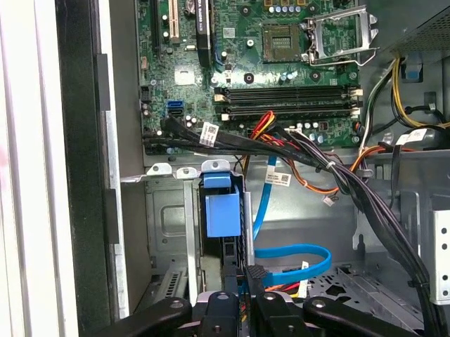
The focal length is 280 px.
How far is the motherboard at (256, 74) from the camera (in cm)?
31.0
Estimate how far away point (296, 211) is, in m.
0.332
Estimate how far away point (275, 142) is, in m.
0.262
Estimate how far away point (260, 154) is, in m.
0.249
